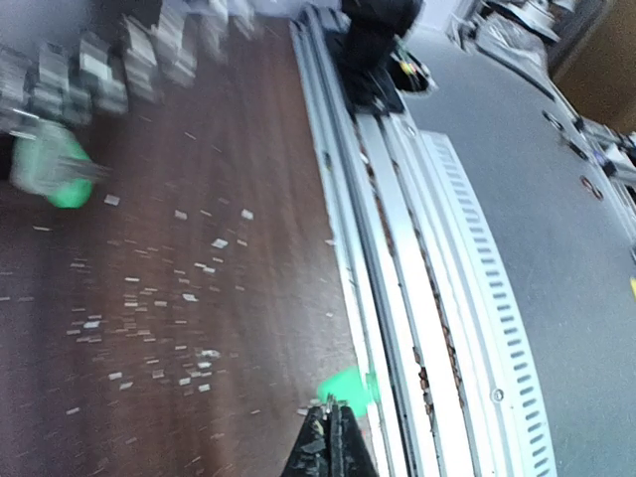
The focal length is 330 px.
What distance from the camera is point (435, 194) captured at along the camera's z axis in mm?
310

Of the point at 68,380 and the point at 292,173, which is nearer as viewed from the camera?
the point at 68,380

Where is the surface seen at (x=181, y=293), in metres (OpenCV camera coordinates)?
(-0.101, 0.031, 0.215)

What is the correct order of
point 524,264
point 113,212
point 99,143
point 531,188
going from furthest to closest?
point 531,188, point 524,264, point 99,143, point 113,212

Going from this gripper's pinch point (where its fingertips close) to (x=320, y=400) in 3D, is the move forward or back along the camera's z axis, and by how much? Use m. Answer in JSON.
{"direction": "forward", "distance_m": 0.109}

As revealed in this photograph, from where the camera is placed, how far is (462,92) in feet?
1.408

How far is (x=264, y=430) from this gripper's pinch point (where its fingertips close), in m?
0.117

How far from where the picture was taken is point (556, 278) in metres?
0.297

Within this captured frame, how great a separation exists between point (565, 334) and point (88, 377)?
0.405 meters

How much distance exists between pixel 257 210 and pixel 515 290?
0.241m

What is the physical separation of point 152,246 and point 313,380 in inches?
5.91

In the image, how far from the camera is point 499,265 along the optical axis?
28.6 centimetres

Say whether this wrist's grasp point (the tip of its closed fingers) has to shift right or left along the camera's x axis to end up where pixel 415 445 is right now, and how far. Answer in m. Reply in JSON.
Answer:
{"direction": "right", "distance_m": 0.060}

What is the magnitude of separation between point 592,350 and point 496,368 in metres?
0.144

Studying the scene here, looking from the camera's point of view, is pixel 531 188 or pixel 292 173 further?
pixel 531 188

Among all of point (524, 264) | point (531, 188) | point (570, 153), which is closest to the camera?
point (524, 264)

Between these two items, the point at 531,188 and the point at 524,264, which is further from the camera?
the point at 531,188

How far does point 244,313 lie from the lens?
8.62 inches

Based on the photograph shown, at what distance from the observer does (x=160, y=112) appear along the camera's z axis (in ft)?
0.954

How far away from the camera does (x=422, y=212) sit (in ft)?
0.972

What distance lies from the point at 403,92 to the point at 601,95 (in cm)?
250.0

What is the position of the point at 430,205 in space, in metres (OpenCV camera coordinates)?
(0.096, -0.040, 0.300)

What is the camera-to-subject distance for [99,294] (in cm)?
19.9

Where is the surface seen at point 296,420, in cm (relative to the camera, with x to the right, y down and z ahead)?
(-2.0, 10.9, 19.2)

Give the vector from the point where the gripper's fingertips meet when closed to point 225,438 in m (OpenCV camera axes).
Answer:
(-0.064, 0.065, 0.084)

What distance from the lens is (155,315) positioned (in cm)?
20.3

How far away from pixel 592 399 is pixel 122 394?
0.404 meters
